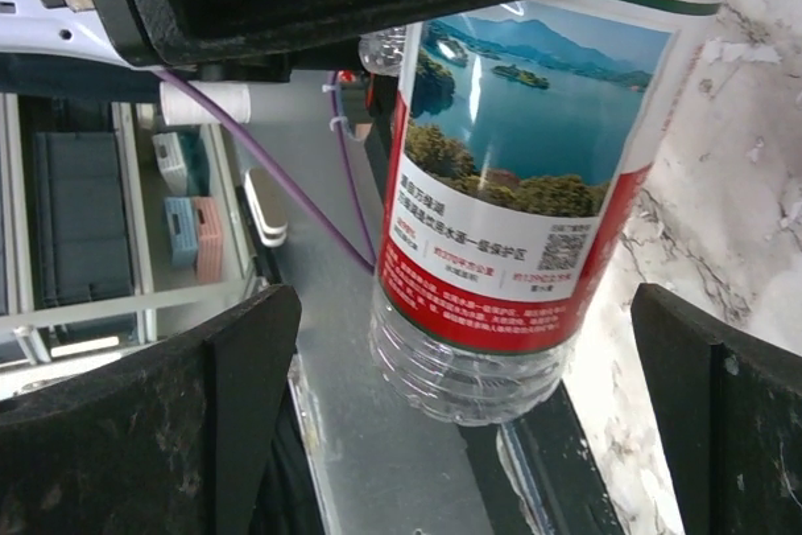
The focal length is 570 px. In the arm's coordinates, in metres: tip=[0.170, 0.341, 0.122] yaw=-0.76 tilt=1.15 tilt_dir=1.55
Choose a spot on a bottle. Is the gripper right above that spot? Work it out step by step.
Bottle: pixel (544, 79)
Going straight down, the gripper lands at: (462, 292)
Gap right in the picture ≈ 0.039 m
Gap up in the picture ≈ 0.050 m
Picture right, in the arm's axes = (cos(yaw), sin(yaw)) = (cos(-0.76), sin(-0.76)) = (0.725, -0.689)
Picture up, in the arm's axes = (-sin(yaw), cos(yaw)) = (0.689, 0.725)
Move = gap right * picture right + gap up * picture up = 0.039 * (0.725, -0.689) + 0.050 * (0.689, 0.725) = (0.063, 0.009) m
Goal = tip + move = (0.170, 0.341) + (0.063, 0.009) = (0.233, 0.350) m
Length of the move = sqrt(0.063^2 + 0.009^2) = 0.064 m
Lined up (within 0.02 m)? 0.064 >= 0.02, so no
